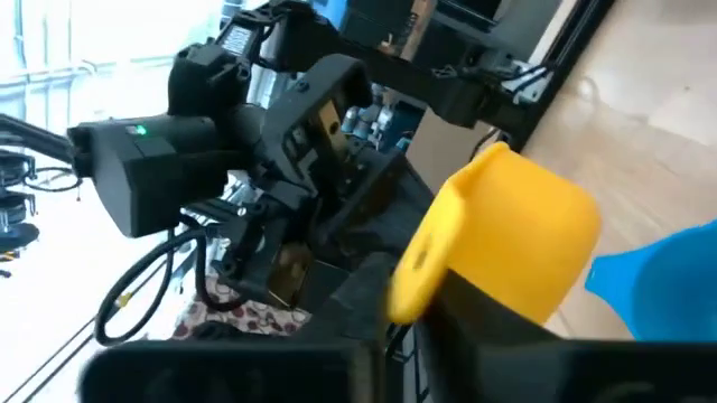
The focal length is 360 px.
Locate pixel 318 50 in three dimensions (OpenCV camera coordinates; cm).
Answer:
(-5.5, -20.3, 48.0)

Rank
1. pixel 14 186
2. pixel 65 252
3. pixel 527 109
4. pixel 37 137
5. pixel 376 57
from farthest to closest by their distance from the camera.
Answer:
pixel 65 252 > pixel 14 186 > pixel 37 137 > pixel 527 109 > pixel 376 57

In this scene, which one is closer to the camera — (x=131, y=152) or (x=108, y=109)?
(x=131, y=152)

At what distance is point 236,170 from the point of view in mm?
245

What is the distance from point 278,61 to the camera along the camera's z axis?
1.530 feet

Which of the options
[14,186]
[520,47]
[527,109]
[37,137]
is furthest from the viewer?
[520,47]

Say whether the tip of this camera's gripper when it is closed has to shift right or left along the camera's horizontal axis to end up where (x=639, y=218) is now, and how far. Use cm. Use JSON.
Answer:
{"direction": "right", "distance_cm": 23.3}

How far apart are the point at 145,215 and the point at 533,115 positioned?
533mm

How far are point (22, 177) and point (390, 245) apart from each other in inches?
113.05

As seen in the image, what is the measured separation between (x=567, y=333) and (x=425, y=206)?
245 mm

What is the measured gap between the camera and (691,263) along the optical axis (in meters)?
0.216

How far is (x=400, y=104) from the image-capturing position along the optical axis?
8.332ft

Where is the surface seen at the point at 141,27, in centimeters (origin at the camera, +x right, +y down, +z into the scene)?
(-180.6, -146.0, 296.2)

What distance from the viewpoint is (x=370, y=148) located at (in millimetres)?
206

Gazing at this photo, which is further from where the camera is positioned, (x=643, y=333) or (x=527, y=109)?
(x=527, y=109)

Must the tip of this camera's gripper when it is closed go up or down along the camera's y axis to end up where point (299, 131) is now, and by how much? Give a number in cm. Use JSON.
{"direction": "up", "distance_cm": 4.9}

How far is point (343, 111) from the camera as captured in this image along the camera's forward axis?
0.171m

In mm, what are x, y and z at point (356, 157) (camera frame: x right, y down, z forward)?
(-2, -25, 196)

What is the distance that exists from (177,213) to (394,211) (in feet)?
0.414

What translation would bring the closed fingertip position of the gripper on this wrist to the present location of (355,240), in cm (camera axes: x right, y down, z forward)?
(-1.3, 0.1, 9.0)

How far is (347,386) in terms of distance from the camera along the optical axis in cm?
3.6

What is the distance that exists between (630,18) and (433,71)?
0.244 m

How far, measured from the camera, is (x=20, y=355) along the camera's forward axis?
2330mm

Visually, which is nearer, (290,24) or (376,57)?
(290,24)

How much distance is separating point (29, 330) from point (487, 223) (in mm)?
3280

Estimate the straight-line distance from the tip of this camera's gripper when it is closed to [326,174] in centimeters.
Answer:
9.2

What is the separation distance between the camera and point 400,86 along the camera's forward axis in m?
0.524
